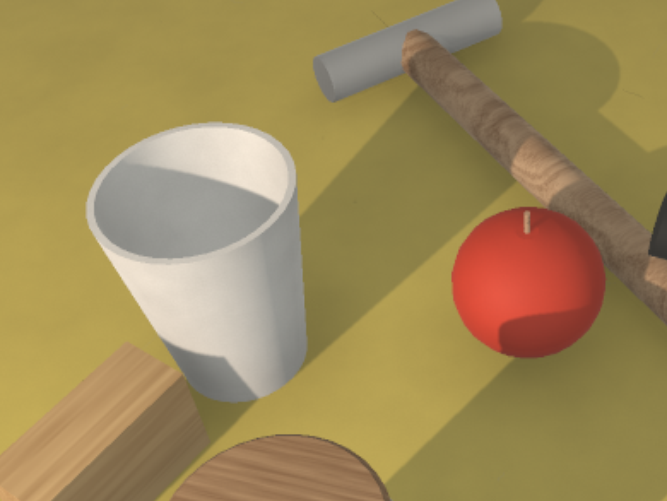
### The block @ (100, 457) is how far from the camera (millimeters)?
392 millimeters

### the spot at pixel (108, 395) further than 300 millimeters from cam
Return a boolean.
true

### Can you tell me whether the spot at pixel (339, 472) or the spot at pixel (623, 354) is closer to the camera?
the spot at pixel (339, 472)

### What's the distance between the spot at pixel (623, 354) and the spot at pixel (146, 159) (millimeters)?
217 millimeters

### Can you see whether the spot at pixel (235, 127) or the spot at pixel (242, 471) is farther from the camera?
the spot at pixel (235, 127)

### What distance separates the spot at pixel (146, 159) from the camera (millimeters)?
437 millimeters

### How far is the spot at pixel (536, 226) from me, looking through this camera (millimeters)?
423 millimeters

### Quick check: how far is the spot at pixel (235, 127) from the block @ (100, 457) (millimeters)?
141 millimeters

